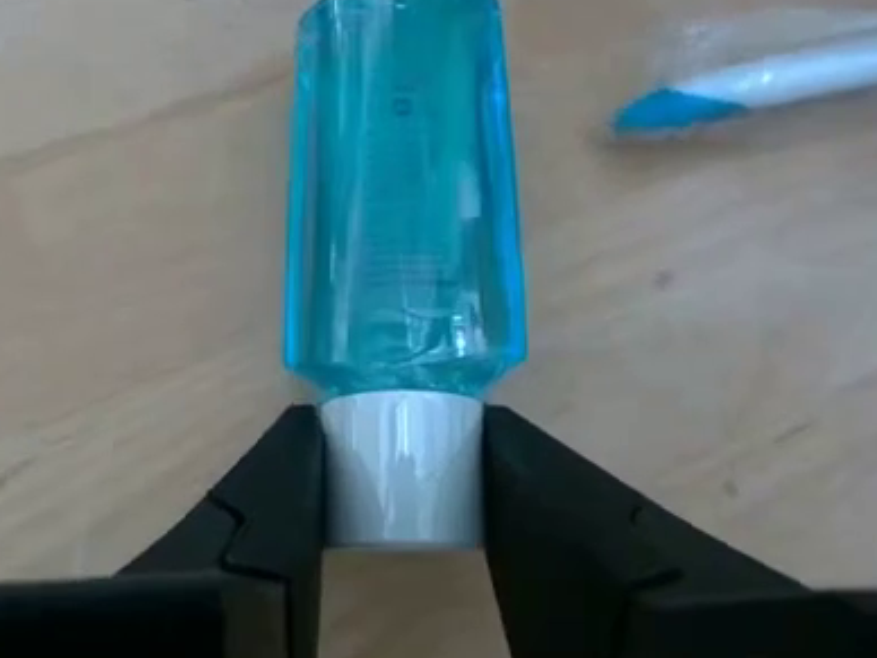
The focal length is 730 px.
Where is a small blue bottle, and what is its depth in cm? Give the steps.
Location: (403, 238)
Edge pixels: (288, 260), (518, 260)
Span in the image = 518 - 288 = 230 px
Physical span: about 3.4 cm
Distance from the camera = focal length * physical span / span in the image = 730 * 3.4 / 230 = 10.8 cm
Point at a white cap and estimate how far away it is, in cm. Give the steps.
Location: (403, 435)
Edge pixels: (401, 392), (401, 548)
Span in the image = 548 - 392 = 156 px
Physical span: about 2.0 cm
Distance from the camera = focal length * physical span / span in the image = 730 * 2.0 / 156 = 9.4 cm
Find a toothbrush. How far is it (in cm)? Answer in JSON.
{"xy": [851, 64], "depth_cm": 13.0}
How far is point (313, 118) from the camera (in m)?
0.114
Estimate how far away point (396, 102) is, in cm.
10.9
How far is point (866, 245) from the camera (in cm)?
12.9
